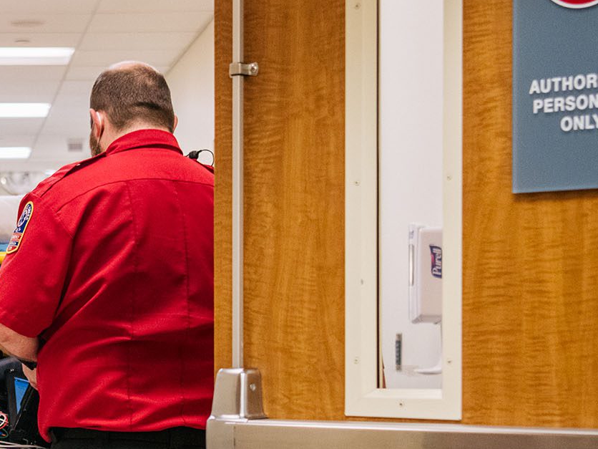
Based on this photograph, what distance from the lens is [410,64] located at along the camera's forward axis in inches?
154

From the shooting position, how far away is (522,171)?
1930mm

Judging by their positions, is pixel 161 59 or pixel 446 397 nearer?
pixel 446 397

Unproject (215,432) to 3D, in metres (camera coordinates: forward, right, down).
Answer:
(2.00, -0.14, 0.35)

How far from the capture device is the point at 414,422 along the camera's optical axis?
198 centimetres

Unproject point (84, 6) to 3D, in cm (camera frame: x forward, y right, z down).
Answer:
(716, -129, -131)

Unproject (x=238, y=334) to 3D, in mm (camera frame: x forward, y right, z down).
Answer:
(2059, -104, 188)

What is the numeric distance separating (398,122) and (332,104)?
5.94ft

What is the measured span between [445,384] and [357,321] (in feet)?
0.60

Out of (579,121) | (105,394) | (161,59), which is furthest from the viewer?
(161,59)

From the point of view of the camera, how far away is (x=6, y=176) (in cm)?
478

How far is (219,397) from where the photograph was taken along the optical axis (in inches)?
80.1

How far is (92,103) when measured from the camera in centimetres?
270

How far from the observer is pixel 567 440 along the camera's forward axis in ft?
5.88

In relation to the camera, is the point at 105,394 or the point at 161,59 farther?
the point at 161,59

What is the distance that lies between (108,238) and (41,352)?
0.96ft

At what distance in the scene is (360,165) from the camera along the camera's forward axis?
2.04m

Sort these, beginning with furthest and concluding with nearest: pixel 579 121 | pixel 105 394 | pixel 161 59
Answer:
pixel 161 59 > pixel 105 394 > pixel 579 121

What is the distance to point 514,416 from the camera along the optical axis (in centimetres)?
192

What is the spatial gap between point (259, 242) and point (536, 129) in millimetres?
508

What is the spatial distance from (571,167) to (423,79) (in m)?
2.19

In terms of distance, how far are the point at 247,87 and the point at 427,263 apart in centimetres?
58
